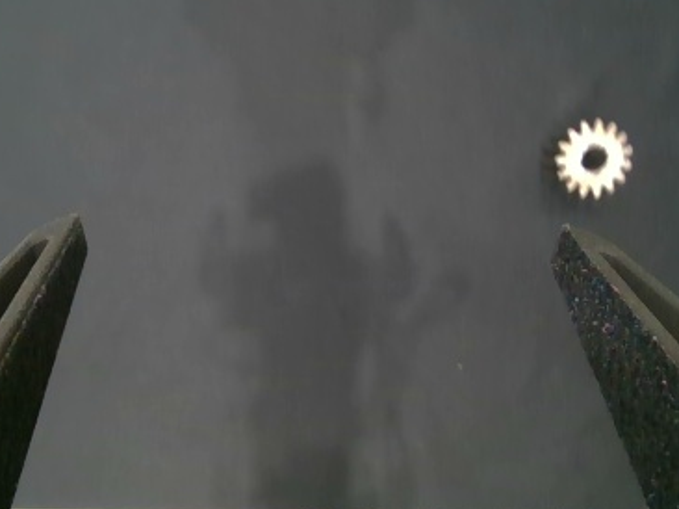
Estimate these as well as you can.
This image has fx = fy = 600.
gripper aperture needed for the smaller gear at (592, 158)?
approx. 4.2 cm
